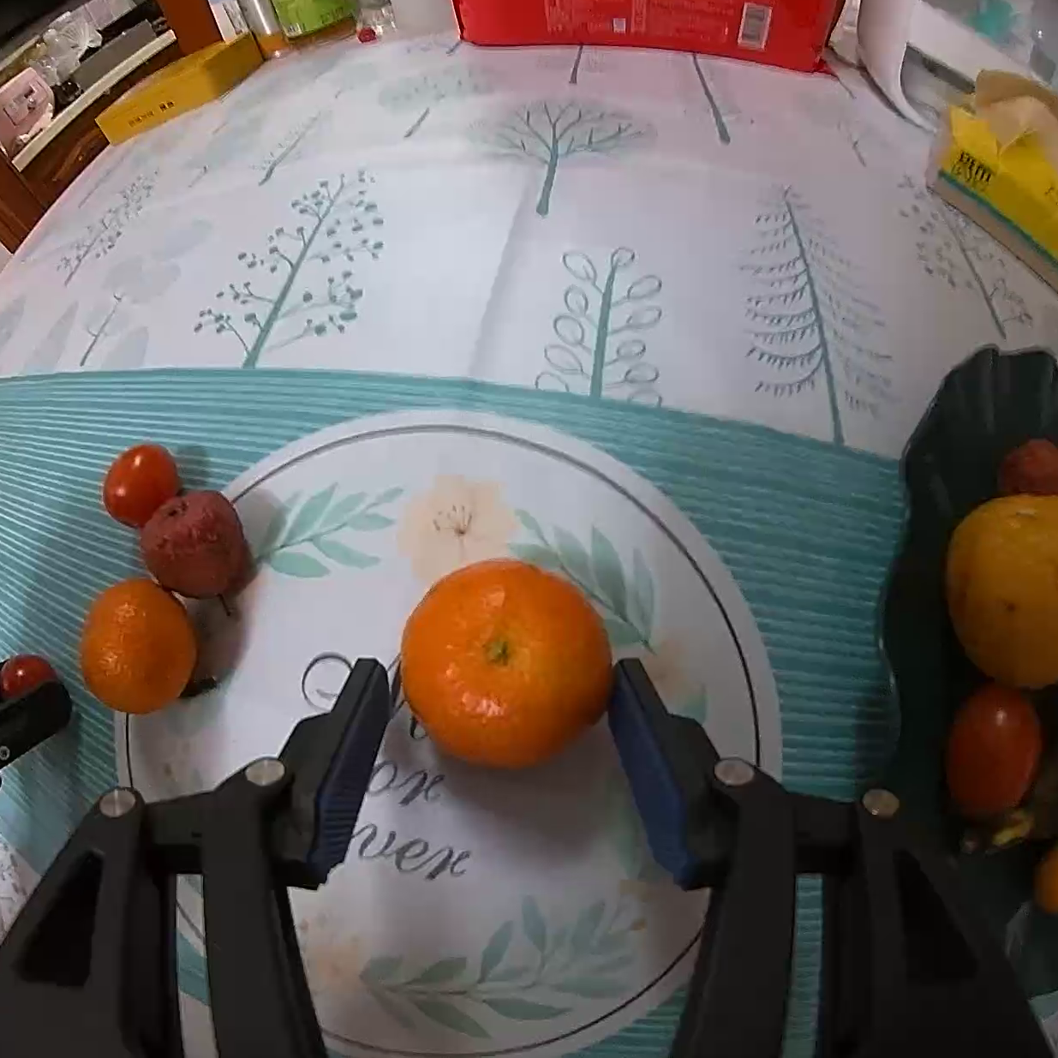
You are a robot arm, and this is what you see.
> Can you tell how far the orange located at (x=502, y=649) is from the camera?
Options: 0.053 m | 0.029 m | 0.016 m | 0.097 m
0.097 m
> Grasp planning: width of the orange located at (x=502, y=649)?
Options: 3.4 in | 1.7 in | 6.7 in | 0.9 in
1.7 in
